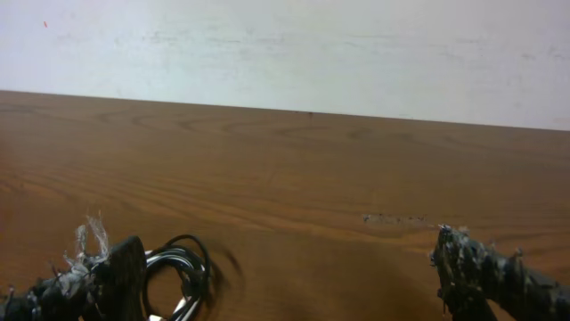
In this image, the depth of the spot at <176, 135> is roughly 20 in.
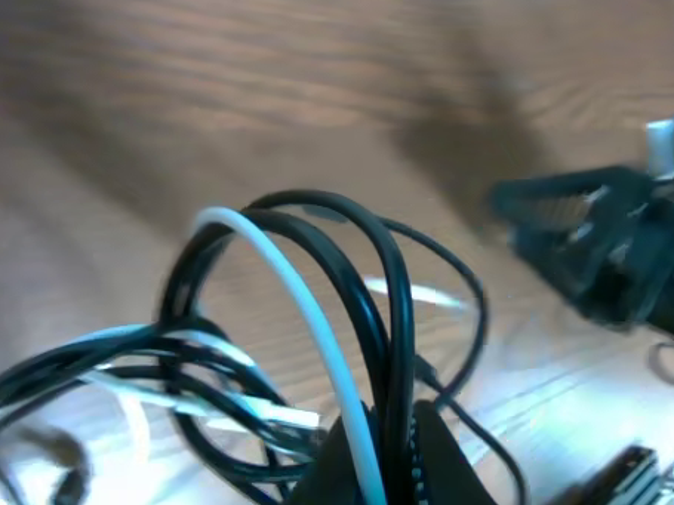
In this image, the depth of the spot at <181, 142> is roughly 11 in.
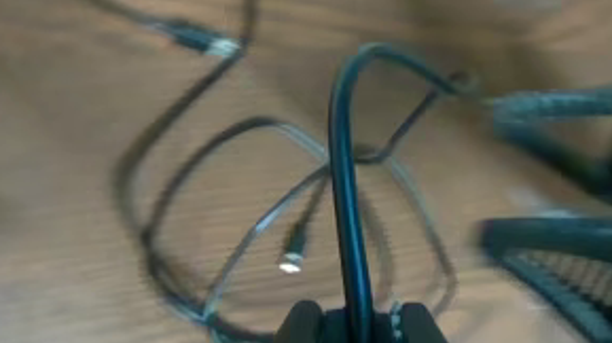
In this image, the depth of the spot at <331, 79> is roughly 17 in.
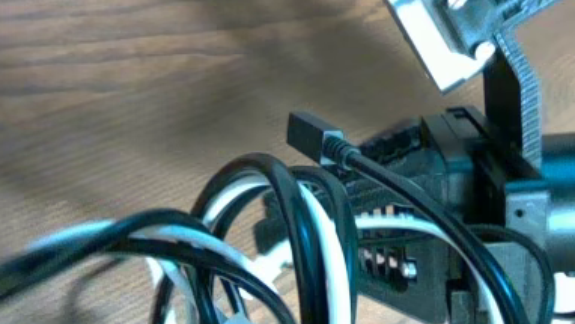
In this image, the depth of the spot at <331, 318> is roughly 3 in.
